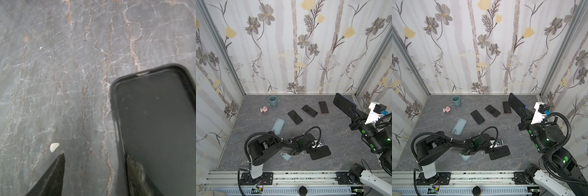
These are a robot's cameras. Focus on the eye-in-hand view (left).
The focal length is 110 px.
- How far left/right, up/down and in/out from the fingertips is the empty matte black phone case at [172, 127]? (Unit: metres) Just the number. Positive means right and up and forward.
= (0.071, 0.020, 0.015)
